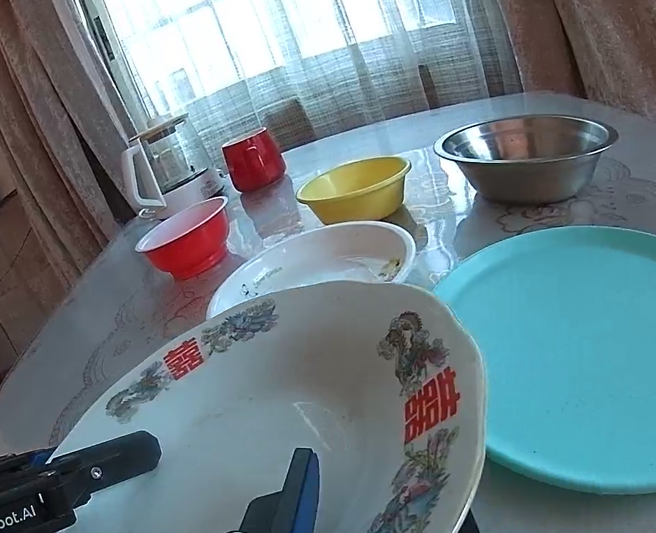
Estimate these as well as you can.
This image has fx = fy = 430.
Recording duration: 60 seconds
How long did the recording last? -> The recording lasted 60 seconds.
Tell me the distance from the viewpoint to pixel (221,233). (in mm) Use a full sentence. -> The distance between the lens and pixel (221,233) is 455 millimeters.
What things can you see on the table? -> There are bowls, plates, a red mug and a glass kettle on the table.
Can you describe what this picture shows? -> A gripper reaches toward a white dish with red characters on a table set with colorful bowls, a plate, a mug and a kettle, in front of a curtained window.
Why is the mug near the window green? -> The mug isn't green; it's red.
